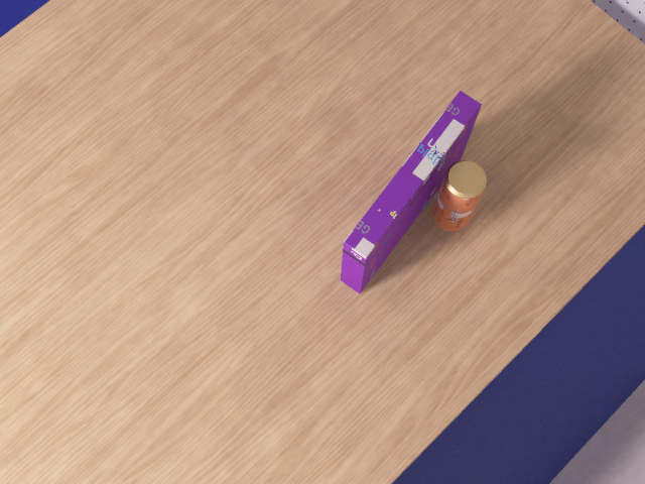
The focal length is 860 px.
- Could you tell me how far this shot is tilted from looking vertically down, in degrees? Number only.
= 19
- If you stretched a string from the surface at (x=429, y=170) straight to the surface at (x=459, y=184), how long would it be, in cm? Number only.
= 5
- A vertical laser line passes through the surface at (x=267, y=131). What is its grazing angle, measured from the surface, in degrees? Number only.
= 90
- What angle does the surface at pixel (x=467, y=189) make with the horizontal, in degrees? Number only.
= 2
